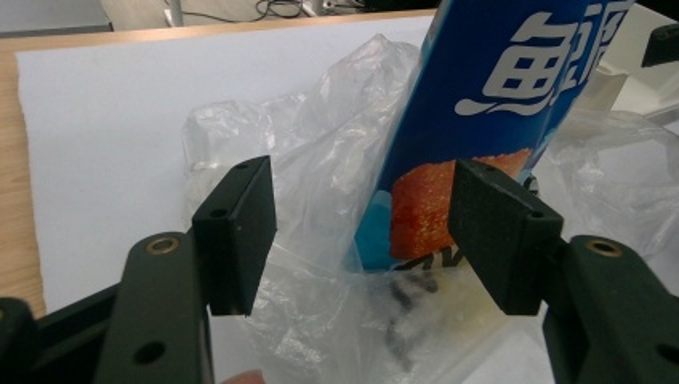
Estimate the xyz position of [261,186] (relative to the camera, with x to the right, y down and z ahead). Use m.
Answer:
(-0.022, -0.002, 0.100)

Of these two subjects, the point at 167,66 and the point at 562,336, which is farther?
the point at 167,66

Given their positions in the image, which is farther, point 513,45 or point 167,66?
point 167,66

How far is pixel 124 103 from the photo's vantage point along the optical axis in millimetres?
283

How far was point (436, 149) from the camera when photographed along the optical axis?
0.449 ft

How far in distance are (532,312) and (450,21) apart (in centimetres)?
8.1

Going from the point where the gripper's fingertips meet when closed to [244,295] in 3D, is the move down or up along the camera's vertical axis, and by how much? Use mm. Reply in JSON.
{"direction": "down", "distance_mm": 29}

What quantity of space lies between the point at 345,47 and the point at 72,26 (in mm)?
1458

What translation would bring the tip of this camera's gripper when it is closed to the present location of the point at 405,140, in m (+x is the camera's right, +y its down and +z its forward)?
(0.021, -0.015, 0.026)

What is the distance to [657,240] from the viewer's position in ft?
0.93

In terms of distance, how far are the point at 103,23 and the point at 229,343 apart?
1.68 meters

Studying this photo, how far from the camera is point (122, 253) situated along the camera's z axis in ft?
0.66

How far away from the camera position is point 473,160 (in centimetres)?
10.9

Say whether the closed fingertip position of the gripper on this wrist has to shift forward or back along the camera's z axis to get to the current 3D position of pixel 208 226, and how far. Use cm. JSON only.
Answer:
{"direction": "back", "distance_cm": 3.2}

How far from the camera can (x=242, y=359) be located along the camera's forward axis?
17.7 centimetres

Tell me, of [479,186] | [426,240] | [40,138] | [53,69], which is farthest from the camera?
[53,69]

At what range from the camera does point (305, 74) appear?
1.184 feet

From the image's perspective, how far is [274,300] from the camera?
19.2cm

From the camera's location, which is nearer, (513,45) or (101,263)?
(513,45)

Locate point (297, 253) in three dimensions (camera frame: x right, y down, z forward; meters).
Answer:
(-0.025, 0.036, 0.206)

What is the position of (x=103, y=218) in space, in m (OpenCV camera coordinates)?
(-0.146, 0.016, 0.214)

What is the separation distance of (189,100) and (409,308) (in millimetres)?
246

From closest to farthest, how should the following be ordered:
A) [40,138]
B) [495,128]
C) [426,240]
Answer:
[495,128]
[426,240]
[40,138]

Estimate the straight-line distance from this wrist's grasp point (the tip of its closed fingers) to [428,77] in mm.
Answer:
41

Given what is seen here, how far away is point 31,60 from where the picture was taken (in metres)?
0.30

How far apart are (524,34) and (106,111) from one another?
0.969 feet

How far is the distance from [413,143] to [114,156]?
22.0 cm
